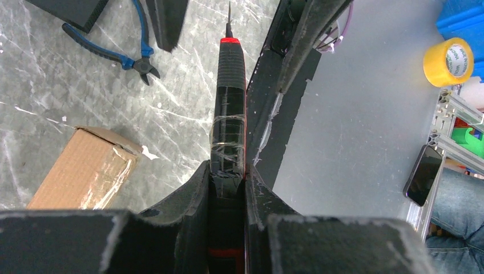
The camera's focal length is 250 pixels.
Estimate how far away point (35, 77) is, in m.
0.363
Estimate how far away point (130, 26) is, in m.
0.406
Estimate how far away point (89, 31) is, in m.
0.385
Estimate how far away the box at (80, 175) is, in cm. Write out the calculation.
True size ≈ 5.9 cm
Edge pixels: (56, 160), (114, 196)
Size in the image = √((114 − 56)² + (196 − 160)²) = 68 px
Distance = focal length × true size / size in the image = 250 × 5.9 / 68 = 21.7 cm
